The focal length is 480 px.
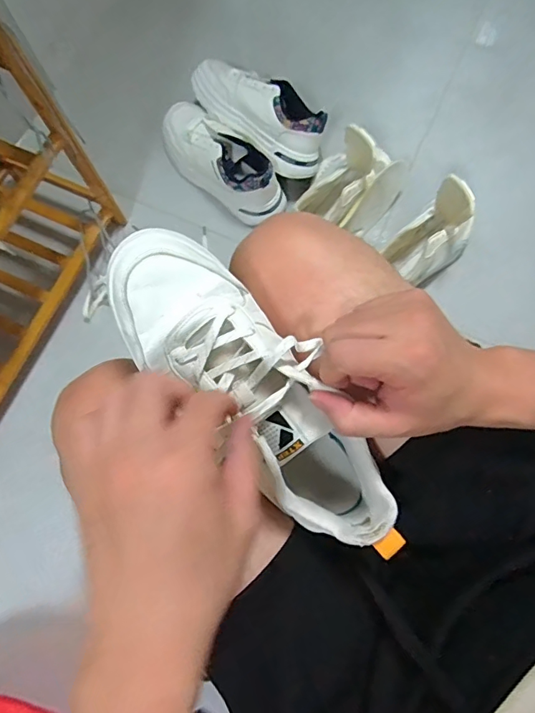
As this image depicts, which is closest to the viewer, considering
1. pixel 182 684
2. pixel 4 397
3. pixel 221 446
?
pixel 182 684

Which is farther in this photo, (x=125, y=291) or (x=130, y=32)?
(x=130, y=32)

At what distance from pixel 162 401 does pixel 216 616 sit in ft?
0.364

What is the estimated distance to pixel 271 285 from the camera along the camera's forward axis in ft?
1.302

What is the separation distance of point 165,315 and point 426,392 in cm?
18.5

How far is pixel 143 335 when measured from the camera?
1.148 ft

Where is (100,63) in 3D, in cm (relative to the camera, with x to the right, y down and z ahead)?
(-40.6, -71.2, 117.3)

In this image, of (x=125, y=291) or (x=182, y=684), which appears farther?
(x=125, y=291)

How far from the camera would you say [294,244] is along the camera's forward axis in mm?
390

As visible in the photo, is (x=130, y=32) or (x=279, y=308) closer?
(x=279, y=308)

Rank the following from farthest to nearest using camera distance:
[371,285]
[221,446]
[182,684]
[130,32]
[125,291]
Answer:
[130,32] > [371,285] > [125,291] > [221,446] > [182,684]

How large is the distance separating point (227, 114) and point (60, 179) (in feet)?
1.060

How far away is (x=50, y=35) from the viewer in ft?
3.524

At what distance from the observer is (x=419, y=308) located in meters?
0.316

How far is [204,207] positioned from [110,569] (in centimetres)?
79.2

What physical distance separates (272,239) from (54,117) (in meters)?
0.430

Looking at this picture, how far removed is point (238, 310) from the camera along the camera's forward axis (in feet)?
1.142

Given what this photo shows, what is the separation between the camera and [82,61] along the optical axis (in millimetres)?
1145

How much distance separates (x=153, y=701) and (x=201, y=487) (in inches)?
3.67

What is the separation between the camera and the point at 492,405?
325 millimetres

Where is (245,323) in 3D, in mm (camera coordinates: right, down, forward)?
(-16, -24, 346)

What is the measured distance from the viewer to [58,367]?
963 millimetres

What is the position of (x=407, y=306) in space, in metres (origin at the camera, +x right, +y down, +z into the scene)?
(0.093, -0.033, 0.319)
